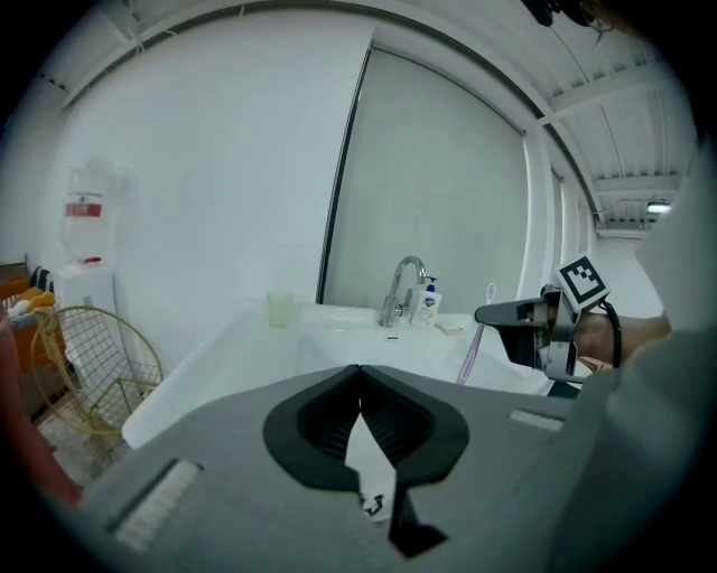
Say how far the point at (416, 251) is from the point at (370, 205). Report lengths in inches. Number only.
12.3
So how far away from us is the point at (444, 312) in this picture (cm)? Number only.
90.3
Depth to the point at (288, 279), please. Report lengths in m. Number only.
0.543
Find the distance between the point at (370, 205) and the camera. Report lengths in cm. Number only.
72.0
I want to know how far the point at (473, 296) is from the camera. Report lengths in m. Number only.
0.945
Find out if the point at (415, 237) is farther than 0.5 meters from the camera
Yes.
